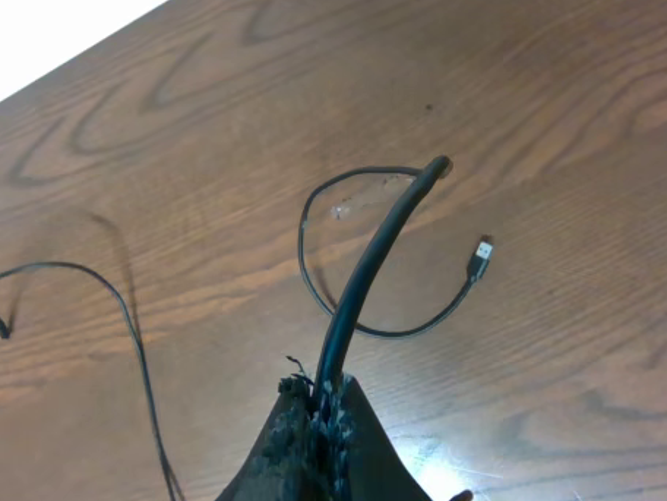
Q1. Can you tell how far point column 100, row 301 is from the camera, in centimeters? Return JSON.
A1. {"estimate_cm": 50.9}

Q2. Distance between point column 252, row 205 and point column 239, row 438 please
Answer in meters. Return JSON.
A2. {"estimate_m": 0.230}

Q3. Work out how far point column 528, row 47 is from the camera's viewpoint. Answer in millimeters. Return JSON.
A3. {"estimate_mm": 434}

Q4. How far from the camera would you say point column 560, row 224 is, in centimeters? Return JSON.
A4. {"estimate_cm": 41.5}

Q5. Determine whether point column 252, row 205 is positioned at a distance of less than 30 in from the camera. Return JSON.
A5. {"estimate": true}

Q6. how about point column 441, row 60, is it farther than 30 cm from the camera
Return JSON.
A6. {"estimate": true}

